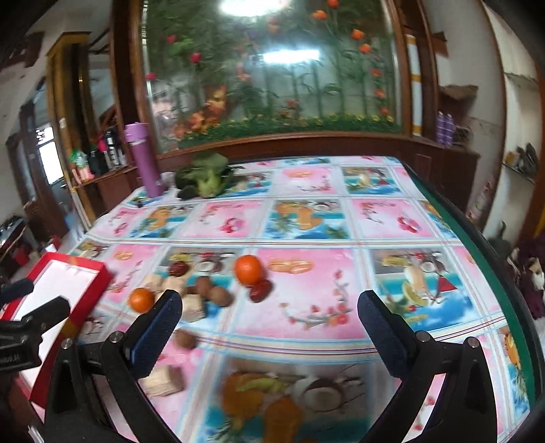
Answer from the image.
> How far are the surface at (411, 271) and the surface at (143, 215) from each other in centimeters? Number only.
53.5
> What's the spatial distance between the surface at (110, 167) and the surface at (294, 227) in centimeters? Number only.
185.9
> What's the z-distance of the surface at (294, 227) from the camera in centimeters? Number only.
31.9
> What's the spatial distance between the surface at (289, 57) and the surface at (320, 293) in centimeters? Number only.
137.9
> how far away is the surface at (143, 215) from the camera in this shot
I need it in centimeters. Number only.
43.8
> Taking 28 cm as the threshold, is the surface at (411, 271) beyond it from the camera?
no
